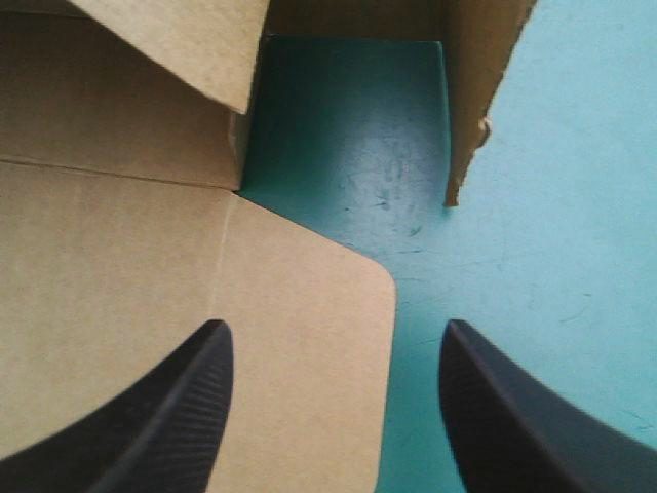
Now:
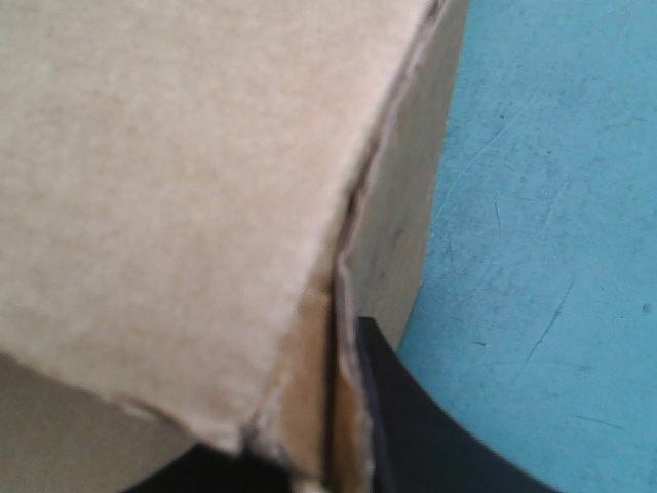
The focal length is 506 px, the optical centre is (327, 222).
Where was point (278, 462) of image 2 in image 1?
on the gripper
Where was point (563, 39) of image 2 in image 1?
out of view
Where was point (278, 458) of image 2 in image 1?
on the gripper
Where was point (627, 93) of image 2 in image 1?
out of view
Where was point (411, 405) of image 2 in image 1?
on the gripper
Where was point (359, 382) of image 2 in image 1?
on the gripper
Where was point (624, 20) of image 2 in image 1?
out of view
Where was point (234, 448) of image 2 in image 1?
on the gripper
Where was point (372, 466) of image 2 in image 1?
on the gripper
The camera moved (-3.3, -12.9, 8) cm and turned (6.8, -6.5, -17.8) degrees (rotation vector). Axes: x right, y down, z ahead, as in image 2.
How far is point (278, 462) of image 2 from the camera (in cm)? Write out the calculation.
Match in image 1: it moves with the camera, so can't triangulate
Estimated depth ≈ 6.5 cm
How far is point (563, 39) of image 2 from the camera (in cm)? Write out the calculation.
Match in image 1: out of view, so can't triangulate
Estimated depth ≈ 28.2 cm
